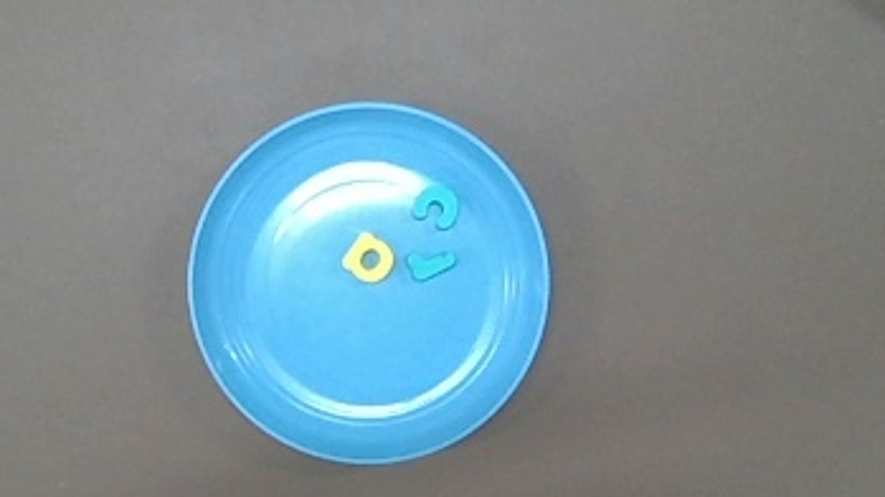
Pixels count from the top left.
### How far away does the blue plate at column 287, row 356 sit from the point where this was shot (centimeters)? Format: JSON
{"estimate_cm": 56.0}

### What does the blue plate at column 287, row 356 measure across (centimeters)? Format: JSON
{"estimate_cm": 19.8}

